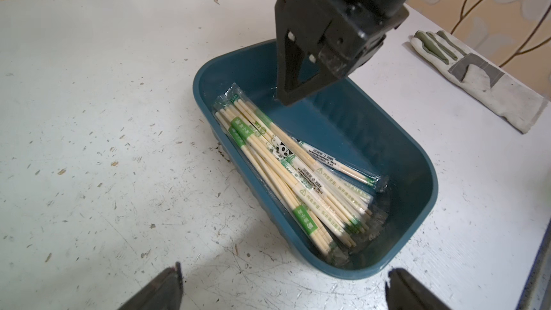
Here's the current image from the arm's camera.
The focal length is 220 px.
the dark teal storage box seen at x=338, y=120 left/right from fingers: 73 millimetres to the right
fingertips to the dark teal storage box along approach axis: 224 millimetres
